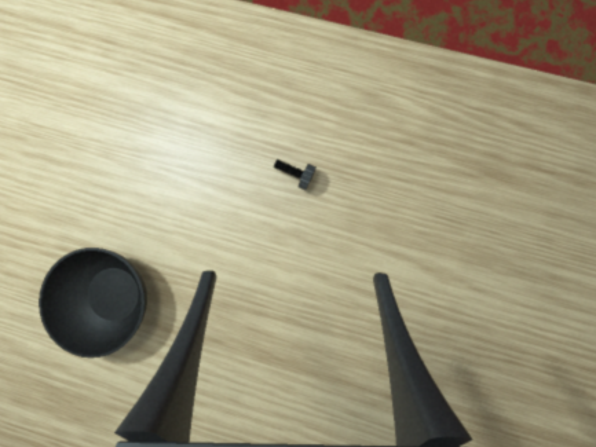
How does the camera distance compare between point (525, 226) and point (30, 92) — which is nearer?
point (525, 226)

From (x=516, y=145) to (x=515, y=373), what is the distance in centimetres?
24.9

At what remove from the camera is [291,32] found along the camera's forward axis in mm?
343

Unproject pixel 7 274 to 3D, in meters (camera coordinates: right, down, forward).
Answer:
(-0.350, 0.060, 0.358)

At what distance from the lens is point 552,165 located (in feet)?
1.09

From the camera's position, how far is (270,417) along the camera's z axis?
34.5cm

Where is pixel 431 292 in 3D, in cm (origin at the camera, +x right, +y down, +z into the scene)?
(14.8, 7.5, 33.8)

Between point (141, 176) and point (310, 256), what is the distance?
221mm

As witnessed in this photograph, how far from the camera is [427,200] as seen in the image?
338mm

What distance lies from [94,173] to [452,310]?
1.450 ft

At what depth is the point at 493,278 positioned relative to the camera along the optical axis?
13.20 inches

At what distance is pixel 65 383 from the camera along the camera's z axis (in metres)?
0.35

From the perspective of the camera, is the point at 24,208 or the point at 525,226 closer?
the point at 525,226

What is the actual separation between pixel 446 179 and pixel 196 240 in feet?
0.96

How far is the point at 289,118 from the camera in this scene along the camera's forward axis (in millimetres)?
344

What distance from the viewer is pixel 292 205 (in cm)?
34.4
